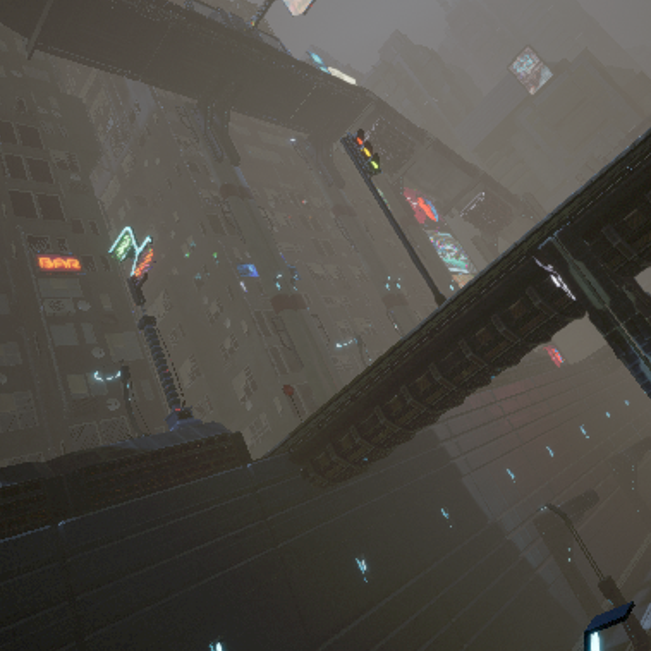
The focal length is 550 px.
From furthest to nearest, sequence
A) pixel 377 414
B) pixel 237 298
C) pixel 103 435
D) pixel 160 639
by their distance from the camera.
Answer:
pixel 237 298 → pixel 103 435 → pixel 377 414 → pixel 160 639

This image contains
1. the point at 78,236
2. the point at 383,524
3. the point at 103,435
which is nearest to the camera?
the point at 383,524

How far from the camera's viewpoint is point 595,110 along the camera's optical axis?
66238mm

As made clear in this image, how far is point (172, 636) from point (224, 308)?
2640 centimetres

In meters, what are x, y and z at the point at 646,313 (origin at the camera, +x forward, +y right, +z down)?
(15.10, 9.47, -0.34)

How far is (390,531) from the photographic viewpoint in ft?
74.6

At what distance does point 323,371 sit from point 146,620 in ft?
58.6

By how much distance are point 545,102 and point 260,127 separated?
41.9 metres

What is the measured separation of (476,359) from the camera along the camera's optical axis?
16.0 metres

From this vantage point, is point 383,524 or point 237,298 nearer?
point 383,524

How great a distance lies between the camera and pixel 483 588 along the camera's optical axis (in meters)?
23.9

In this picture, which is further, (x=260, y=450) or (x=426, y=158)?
(x=426, y=158)

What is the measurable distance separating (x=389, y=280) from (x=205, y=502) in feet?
87.4

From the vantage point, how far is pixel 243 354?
3952 cm

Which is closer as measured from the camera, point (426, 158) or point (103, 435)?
point (103, 435)

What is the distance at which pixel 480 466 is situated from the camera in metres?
28.2

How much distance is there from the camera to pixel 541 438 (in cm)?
3391

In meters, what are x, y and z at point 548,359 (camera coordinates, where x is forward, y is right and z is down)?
(42.44, 17.91, 2.69)

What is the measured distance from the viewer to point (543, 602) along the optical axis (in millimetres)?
25611

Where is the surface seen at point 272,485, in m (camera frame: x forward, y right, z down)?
(20.59, -1.69, 5.46)

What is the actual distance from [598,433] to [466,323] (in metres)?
29.4

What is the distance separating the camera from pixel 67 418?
28.4 m

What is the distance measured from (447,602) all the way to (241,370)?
21.8 m
